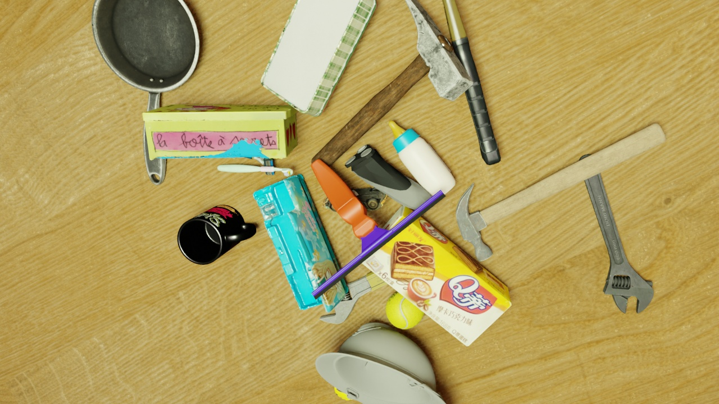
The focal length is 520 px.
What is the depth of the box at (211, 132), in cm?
83.1
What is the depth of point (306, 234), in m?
0.813
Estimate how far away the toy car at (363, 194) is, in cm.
87.2
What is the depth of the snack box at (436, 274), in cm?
84.5
